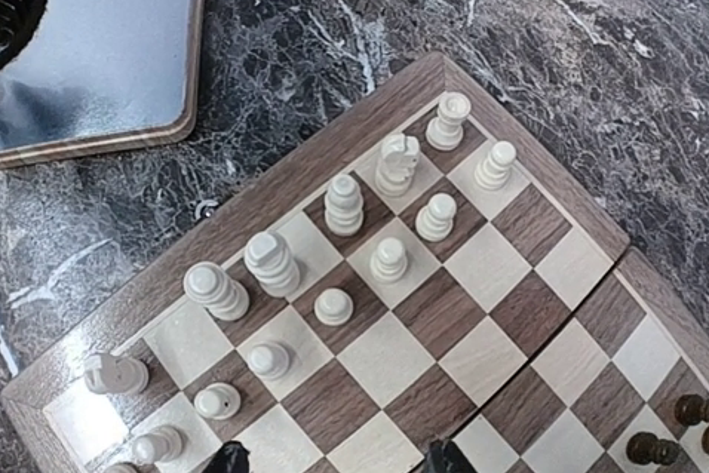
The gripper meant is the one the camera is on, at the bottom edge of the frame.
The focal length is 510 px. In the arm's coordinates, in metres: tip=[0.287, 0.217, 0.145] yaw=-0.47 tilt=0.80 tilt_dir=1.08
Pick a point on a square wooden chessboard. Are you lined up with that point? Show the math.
Square wooden chessboard: at (533, 343)
Where the gripper would land, going straight down: (334, 425)
Offset right in the image ~ 0.088 m
Offset up in the image ~ 0.032 m
Image right, in the arm's axes = (cos(yaw), sin(yaw)) = (cos(-0.47), sin(-0.47)) = (0.892, -0.453)
Image up, in the arm's axes = (-sin(yaw), cos(yaw)) = (0.453, 0.892)
Move = offset right * image right + offset up * image up = 0.088 * (0.892, -0.453) + 0.032 * (0.453, 0.892) = (0.093, -0.011) m
Target = tip + move = (0.287, 0.217) + (0.093, -0.011) = (0.380, 0.206) m
Length of the move = sqrt(0.093**2 + (-0.011)**2) = 0.094 m
Lined up (within 0.02 m)? 0.094 >= 0.02, so no
